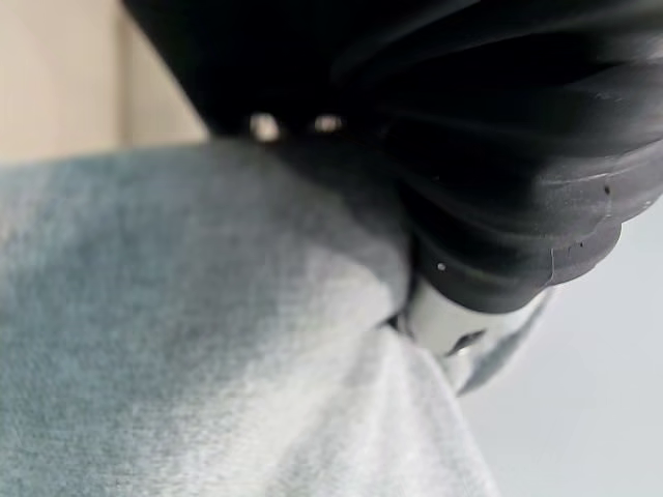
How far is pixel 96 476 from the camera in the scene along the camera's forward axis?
6.6 centimetres

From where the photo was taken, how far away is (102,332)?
75 mm

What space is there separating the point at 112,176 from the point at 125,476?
0.218 feet

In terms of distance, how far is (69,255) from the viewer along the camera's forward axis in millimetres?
77

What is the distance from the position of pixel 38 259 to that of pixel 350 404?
8.3 cm

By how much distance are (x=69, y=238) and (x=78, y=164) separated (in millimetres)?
18

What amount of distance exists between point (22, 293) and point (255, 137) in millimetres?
66

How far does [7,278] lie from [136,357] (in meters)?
0.036

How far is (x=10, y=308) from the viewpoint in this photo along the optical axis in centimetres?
7.5

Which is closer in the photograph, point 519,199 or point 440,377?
point 519,199

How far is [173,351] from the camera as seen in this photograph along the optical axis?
7.5 cm

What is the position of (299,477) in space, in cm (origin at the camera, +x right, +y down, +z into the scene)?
(-1.0, 5.2, 8.1)

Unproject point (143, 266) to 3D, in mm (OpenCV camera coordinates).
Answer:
(-47, 0, 78)

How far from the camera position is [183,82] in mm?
75

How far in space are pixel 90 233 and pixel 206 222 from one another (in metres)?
0.027

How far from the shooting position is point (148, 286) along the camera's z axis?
0.077 metres

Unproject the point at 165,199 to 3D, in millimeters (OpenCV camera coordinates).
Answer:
(-42, -16, 78)

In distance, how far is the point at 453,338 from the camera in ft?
0.298

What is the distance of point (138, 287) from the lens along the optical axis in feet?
0.253
